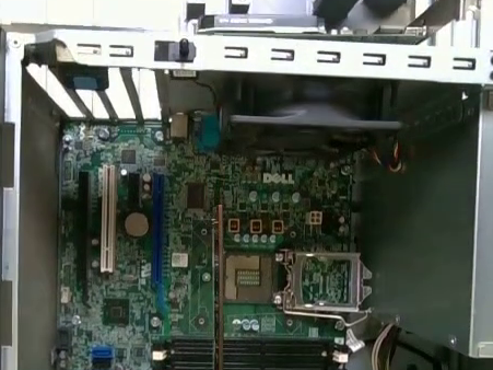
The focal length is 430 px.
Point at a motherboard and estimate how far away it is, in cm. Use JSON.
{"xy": [169, 278], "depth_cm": 36.6}
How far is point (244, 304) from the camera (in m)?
0.368
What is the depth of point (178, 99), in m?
0.297
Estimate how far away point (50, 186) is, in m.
0.345
